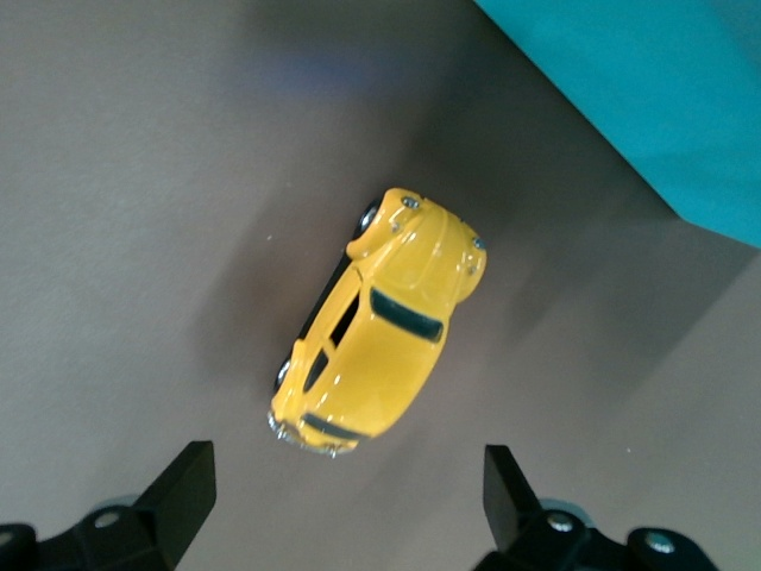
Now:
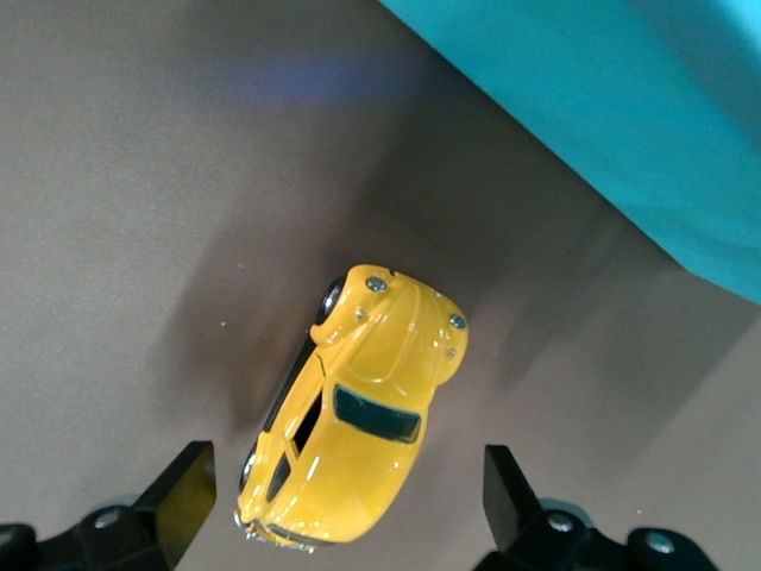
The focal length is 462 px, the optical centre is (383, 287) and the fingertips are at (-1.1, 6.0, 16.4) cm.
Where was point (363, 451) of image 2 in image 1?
[392, 346]
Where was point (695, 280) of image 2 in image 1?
[693, 233]
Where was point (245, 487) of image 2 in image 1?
[280, 389]
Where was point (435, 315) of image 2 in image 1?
[460, 235]
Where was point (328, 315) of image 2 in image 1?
[364, 232]
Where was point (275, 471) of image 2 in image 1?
[311, 367]
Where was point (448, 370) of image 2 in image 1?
[468, 286]
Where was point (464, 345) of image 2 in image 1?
[482, 265]
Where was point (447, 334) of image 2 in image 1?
[469, 255]
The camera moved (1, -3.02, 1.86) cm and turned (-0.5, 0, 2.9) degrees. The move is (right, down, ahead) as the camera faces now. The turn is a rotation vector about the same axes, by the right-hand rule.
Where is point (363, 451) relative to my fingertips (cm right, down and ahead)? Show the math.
Match in image 1: (392, 346)
Lens distortion: small
With the camera's turn undone = (392, 346) rotated by (0.5, 0, -2.9) degrees = (395, 341)
Parallax in y = 341 − 451 = -110 px
Pixels from centre = 341 − 287 = 54 px
Depth = (focal length × move down − pixels from centre × move ahead) / parallax = (462 × (-3.02) − 54 × 1.86) / (-110) = (-1395.24 − 100.44) / (-110) = -1495.68 / (-110) = 13.6 cm
Right of the camera = (x − centre x) × depth / focal length = (363 − 383) × 13.6 / 462 = -0.6 cm
Down from the camera = (y − centre y) × depth / focal length = (451 − 287) × 13.6 / 462 = 4.8 cm
Offset = (right, down, depth) − fingertips = (-0.6, 4.8, 13.6) − (-1.1, 6.0, 16.4) = (0.5, -1.2, -2.8) cm
Between the fingers? maybe
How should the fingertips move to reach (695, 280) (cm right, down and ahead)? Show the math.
Match in image 1: (693, 233)
Lens distortion: small
With the camera's turn undone = (693, 233) rotated by (0.5, 0, -2.9) degrees = (690, 213)
Parallax in y = 213 − 280 = -67 px
Pixels from centre = 213 − 287 = -74 px
Depth = (focal length × move down − pixels from centre × move ahead) / parallax = (462 × (-3.02) − (-74) × 1.86) / (-67) = (-1395.24 − (-137.64)) / (-67) = -1257.6 / (-67) = 18.8 cm
Right of the camera = (x − centre x) × depth / focal length = (695 − 383) × 18.8 / 462 = 12.7 cm
Down from the camera = (y − centre y) × depth / focal length = (280 − 287) × 18.8 / 462 = -0.3 cm
Offset = (right, down, depth) − fingertips = (12.7, -0.3, 18.8) − (-1.1, 6.0, 16.4) = (13.8, -6.3, 2.4) cm
Between the fingers? no
